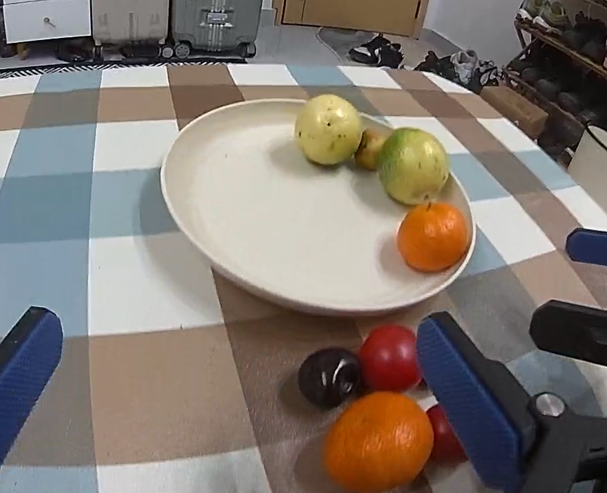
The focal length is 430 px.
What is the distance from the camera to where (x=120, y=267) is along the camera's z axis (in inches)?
8.22

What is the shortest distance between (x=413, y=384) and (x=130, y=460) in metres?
0.12

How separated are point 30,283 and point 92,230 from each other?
5.0cm

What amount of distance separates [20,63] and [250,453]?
5.433 ft

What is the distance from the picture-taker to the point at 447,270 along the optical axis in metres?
0.23

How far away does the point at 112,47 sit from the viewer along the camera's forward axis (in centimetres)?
133.1

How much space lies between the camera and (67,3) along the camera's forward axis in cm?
113.9

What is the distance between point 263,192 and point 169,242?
0.236ft

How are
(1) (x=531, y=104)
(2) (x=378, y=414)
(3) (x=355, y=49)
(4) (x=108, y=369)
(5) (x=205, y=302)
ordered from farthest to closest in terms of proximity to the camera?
(3) (x=355, y=49)
(1) (x=531, y=104)
(5) (x=205, y=302)
(4) (x=108, y=369)
(2) (x=378, y=414)

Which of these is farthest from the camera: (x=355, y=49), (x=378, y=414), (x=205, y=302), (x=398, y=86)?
(x=355, y=49)

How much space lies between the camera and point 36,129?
10.79 inches

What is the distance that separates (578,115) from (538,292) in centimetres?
133.6

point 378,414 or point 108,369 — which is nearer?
point 378,414

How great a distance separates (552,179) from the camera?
37.9 centimetres

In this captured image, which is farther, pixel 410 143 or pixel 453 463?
pixel 410 143

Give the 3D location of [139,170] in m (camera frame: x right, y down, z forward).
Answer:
(-0.109, -0.050, 0.267)

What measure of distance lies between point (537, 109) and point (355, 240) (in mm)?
1438

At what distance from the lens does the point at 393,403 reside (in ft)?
0.49

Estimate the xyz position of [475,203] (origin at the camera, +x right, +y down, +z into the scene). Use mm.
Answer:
(137, -30, 317)

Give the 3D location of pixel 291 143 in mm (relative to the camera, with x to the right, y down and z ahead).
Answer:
(-9, -77, 314)

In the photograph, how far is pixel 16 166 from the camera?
0.24m

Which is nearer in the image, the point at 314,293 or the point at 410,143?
the point at 314,293

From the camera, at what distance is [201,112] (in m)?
0.33
